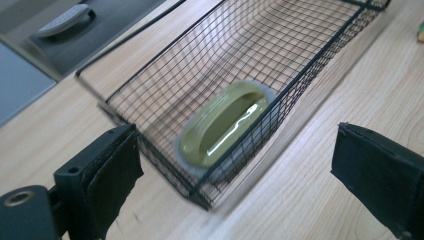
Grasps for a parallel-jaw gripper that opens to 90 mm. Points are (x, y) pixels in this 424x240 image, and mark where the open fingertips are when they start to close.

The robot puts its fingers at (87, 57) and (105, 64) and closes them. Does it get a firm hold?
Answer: Yes

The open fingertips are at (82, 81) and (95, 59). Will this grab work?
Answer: No

